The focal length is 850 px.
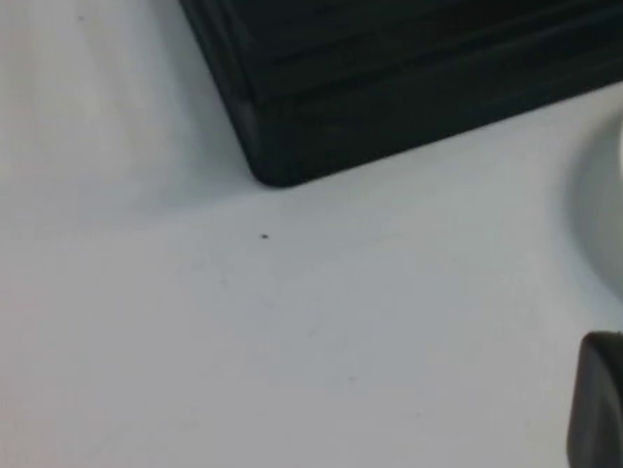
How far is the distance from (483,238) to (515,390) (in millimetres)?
77

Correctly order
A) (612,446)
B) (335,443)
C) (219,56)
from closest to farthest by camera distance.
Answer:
(612,446)
(335,443)
(219,56)

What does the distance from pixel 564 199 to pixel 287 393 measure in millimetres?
151

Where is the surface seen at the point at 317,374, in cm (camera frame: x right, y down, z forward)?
(0.2, 5.6, 33.9)

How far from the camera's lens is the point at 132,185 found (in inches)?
16.97

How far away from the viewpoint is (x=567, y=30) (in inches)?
15.61

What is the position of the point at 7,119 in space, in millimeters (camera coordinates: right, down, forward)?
(-171, -65, 482)

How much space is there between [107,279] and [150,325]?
38mm

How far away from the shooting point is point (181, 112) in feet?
1.523

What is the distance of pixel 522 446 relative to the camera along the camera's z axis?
0.302 metres

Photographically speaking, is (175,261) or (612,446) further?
(175,261)

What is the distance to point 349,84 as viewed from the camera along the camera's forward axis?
1.284 ft

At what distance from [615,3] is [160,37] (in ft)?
0.858

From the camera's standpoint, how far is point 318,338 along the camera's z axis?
1.151ft

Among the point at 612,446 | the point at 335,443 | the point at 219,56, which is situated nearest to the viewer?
the point at 612,446

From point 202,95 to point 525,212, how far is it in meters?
0.195

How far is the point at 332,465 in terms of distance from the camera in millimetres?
311

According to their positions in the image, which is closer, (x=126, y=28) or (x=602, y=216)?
(x=602, y=216)

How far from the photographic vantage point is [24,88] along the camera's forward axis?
49.9cm

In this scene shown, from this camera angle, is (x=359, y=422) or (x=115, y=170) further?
(x=115, y=170)

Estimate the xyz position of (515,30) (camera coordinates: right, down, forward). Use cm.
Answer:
(9.7, -9.7, 40.1)

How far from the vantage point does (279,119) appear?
38.0 centimetres
